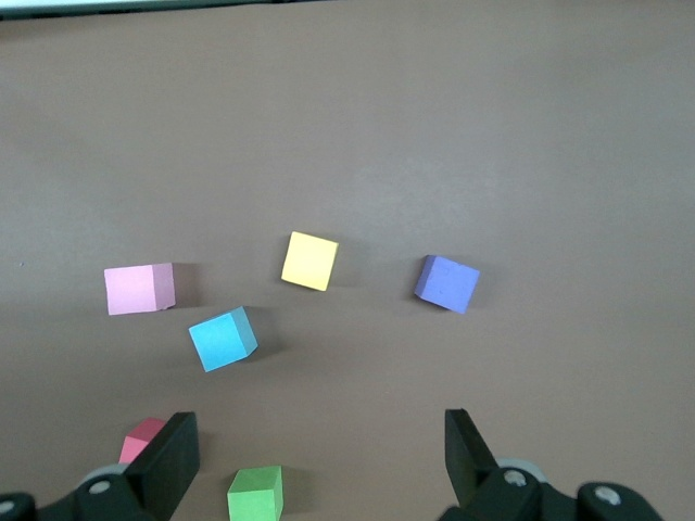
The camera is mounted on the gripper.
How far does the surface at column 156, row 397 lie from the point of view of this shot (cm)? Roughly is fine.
60 centimeters.

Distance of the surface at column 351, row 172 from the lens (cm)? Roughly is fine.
58 centimeters.

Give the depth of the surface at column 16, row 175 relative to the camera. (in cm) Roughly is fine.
58 centimeters.

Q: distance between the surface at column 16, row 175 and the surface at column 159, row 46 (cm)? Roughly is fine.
27 centimeters.

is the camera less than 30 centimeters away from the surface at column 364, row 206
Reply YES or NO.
NO.

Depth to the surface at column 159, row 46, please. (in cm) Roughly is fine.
57 centimeters.

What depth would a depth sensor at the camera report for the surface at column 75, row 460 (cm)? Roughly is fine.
60 centimeters.

